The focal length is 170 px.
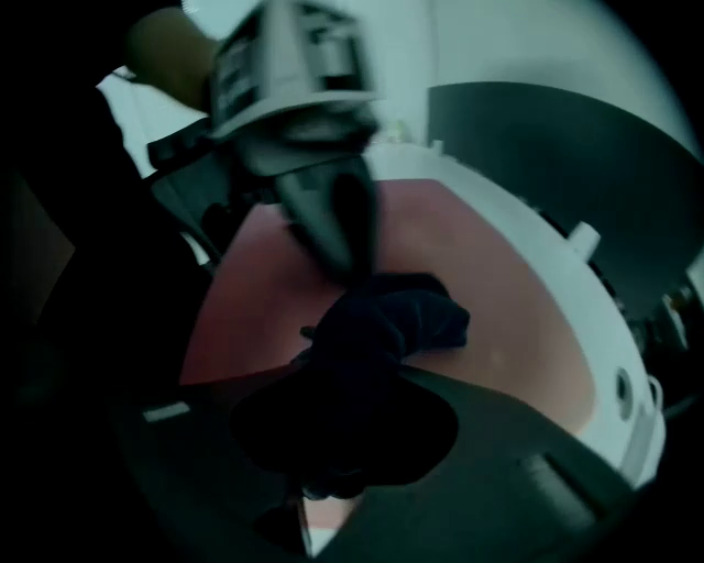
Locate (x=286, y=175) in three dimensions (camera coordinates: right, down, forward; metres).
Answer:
(-0.035, -0.057, 0.079)

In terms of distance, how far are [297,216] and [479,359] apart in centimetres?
16.1

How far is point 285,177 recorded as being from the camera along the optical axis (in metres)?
0.079

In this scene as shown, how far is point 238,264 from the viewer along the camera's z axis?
197mm

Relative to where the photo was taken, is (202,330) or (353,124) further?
(202,330)

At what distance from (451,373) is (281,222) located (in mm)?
288

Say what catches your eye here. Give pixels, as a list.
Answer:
- dark cloth (395, 320)

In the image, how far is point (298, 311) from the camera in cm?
14.3

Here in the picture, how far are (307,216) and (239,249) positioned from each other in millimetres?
188

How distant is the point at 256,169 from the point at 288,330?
0.117 m

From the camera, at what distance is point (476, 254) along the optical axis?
0.164m

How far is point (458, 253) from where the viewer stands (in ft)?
0.552

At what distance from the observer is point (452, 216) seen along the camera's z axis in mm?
217

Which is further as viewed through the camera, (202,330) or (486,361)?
(202,330)

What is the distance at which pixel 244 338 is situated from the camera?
0.130m

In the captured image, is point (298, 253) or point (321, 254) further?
point (298, 253)

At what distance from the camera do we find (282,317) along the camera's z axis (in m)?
0.141

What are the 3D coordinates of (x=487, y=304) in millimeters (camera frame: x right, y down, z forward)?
(125, 22, 126)
